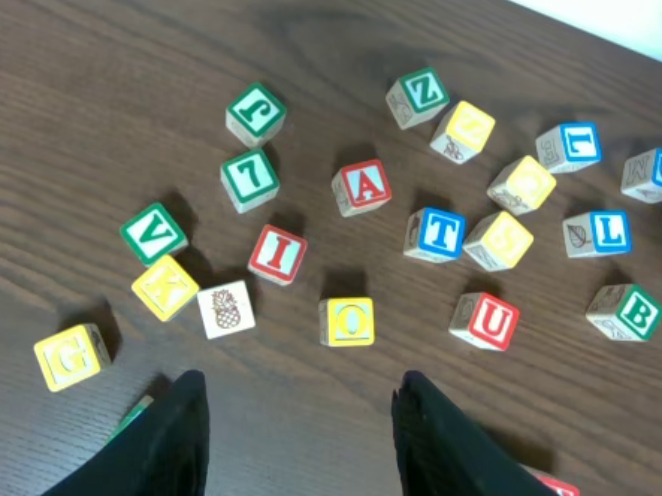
Input: If you tore the picture into two strips with a vertical tear separating the yellow-faced cube @ [166, 287] from the yellow cube @ [465, 129], which strip would the yellow-faced cube @ [166, 287] be on, the right or left strip?
Output: left
Input: Asked to hand over the left-hand one of the two as seen in the picture, which would you give, the yellow cube @ [465, 129] or the yellow-faced cube @ [166, 287]?
Output: the yellow-faced cube
Input: If y grows downward from the top of the photo, does the yellow cube @ [465, 129] have a bigger y than the yellow-faced cube @ [166, 287]?
Output: no
